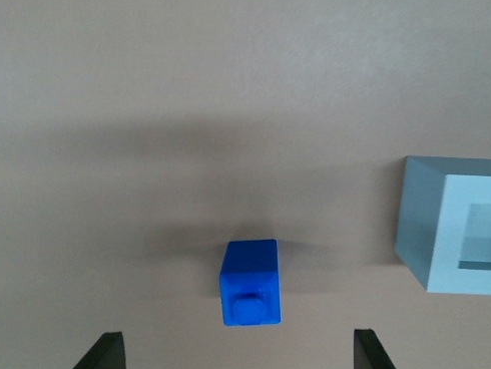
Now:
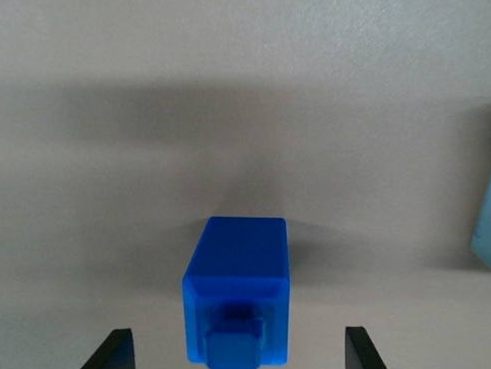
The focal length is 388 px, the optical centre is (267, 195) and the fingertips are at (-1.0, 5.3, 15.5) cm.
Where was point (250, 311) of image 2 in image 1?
[257, 291]
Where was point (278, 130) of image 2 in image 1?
[267, 186]
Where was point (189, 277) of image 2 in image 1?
[223, 274]
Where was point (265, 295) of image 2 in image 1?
[265, 281]
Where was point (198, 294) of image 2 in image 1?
[228, 283]
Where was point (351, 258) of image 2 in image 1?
[318, 260]
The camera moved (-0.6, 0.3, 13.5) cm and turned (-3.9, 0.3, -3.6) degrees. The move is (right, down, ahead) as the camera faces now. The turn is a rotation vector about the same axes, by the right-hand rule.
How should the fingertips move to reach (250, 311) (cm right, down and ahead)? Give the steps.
Same point in image 1: (257, 291)
Lens distortion: small
With the camera's turn undone = (257, 291) rotated by (3.9, -0.3, 3.6) degrees = (250, 263)
Shift in y = 263 - 311 = -48 px
Pixels from centre = 263 - 195 = 68 px
Depth = (focal length · move down - pixels from centre · move ahead) / shift = (388 · 0.3 - 68 · 13.5) / (-48) = (116.4 - 918) / (-48) = -801.6 / (-48) = 16.7 cm
Right of the camera = (x - centre x) · depth / focal length = (250 - 267) · 16.7 / 388 = -0.7 cm
Down from the camera = (y - centre y) · depth / focal length = (311 - 195) · 16.7 / 388 = 5.0 cm
From the fingertips = (right, down, depth) - fingertips = (-0.7, 5.0, 16.7) - (-1.0, 5.3, 15.5) = (0.3, -0.3, 1.2) cm
Between the fingers? maybe
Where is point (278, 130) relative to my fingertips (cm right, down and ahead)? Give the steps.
Same point in image 1: (267, 186)
Lens distortion: small
With the camera's turn undone = (267, 186) rotated by (3.9, -0.3, 3.6) degrees = (266, 159)
Shift in y = 159 - 130 = 29 px
Pixels from centre = 159 - 195 = -36 px
Depth = (focal length · move down - pixels from centre · move ahead) / shift = (388 · 0.3 - (-36) · 13.5) / 29 = (116.4 - (-486)) / 29 = 602.4 / 29 = 20.8 cm
Right of the camera = (x - centre x) · depth / focal length = (278 - 267) · 20.8 / 388 = 0.6 cm
Down from the camera = (y - centre y) · depth / focal length = (130 - 195) · 20.8 / 388 = -3.5 cm
From the fingertips = (right, down, depth) - fingertips = (0.6, -3.5, 20.8) - (-1.0, 5.3, 15.5) = (1.6, -8.8, 5.3) cm
Between the fingers? no
